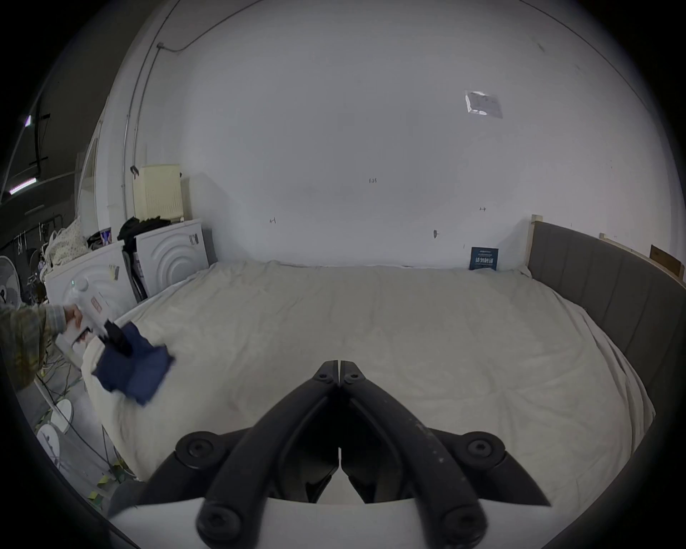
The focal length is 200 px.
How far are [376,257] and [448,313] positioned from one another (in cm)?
62.5

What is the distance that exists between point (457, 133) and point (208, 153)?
170.4 centimetres

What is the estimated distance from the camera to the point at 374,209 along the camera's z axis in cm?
105.4

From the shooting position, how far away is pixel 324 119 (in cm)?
93.1

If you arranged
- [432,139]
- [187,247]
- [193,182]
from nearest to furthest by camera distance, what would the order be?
[432,139], [187,247], [193,182]

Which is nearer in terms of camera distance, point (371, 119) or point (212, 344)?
point (212, 344)

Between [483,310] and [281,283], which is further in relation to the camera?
[281,283]

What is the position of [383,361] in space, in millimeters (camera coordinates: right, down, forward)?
(89, 191, 420)

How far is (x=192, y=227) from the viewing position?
115.7cm

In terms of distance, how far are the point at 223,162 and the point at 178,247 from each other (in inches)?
26.81

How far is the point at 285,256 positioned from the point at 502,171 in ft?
4.629

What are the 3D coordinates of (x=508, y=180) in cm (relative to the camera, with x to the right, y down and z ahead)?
(91.5, -52.2, 79.3)

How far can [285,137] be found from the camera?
3.333ft

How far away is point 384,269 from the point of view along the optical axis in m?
1.014

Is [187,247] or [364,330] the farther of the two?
[187,247]

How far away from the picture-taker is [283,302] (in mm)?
704

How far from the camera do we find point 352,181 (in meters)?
1.031

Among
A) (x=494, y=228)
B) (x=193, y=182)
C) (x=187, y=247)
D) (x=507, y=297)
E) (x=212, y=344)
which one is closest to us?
(x=212, y=344)

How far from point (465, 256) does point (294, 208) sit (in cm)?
103.7

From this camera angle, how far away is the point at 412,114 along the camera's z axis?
2.677 ft

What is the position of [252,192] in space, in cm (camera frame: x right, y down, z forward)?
(-60.1, -54.9, 119.1)

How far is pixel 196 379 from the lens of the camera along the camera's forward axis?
0.347m

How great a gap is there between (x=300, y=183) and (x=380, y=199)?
475mm
